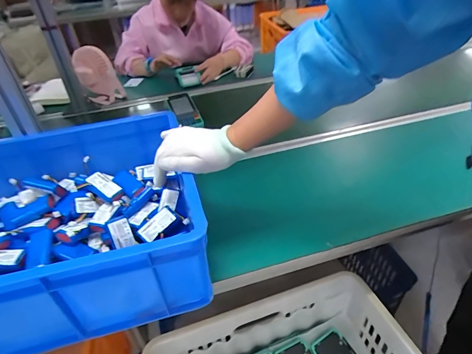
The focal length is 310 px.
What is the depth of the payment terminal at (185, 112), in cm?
90.0
